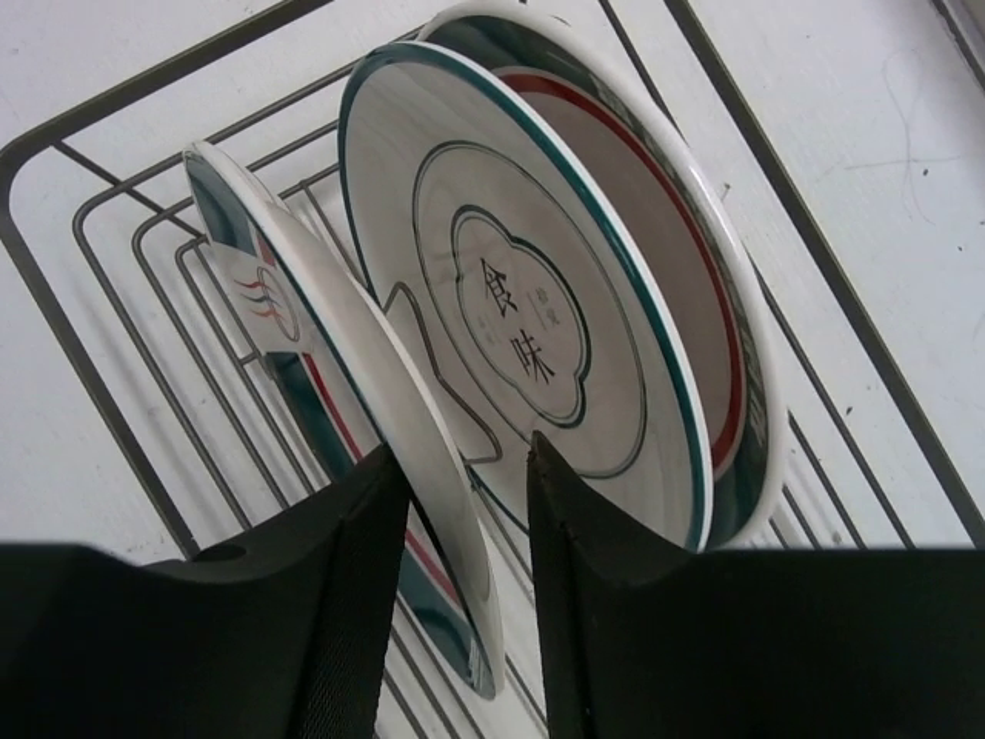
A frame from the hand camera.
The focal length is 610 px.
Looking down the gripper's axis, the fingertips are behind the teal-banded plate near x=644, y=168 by 6 centimeters.
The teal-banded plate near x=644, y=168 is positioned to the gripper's right.
